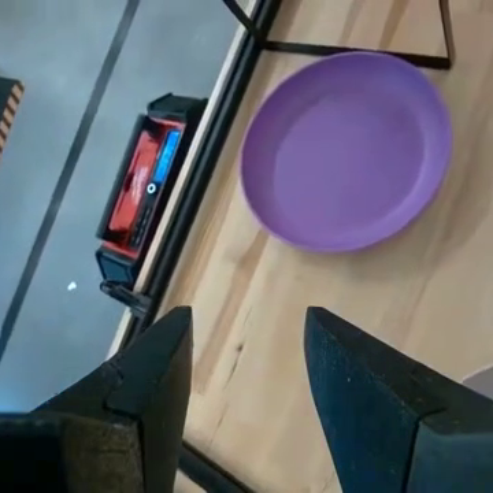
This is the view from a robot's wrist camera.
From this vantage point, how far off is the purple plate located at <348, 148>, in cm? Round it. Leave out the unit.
43
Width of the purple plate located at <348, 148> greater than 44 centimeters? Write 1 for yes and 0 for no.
0
